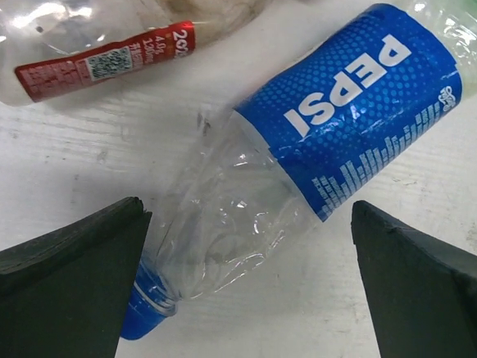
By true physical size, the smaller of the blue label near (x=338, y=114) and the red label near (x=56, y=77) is the red label.
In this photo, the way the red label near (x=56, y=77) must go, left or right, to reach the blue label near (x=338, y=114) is right.
